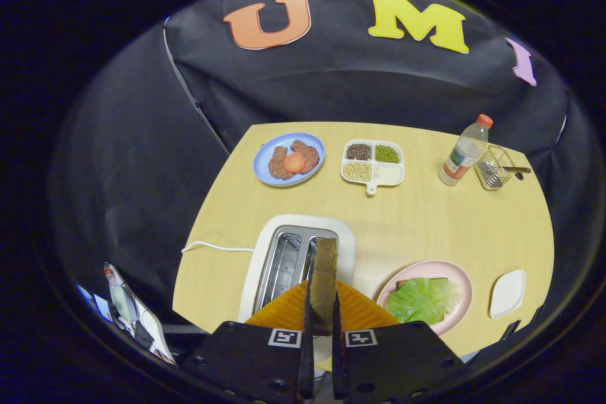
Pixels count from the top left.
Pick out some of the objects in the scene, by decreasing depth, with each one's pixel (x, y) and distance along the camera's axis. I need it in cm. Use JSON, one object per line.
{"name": "blue plate", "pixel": [263, 156], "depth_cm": 49.9}
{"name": "brown meat patty", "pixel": [311, 155], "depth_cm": 48.3}
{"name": "brown meat patty", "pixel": [276, 168], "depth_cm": 46.7}
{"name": "tomato slice", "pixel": [294, 163], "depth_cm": 46.3}
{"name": "white divided tray", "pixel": [382, 173], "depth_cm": 44.1}
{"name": "pink plate", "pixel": [426, 268], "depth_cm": 29.8}
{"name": "plastic bottle", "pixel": [472, 143], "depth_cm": 28.7}
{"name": "green lettuce", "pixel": [427, 300], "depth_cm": 25.8}

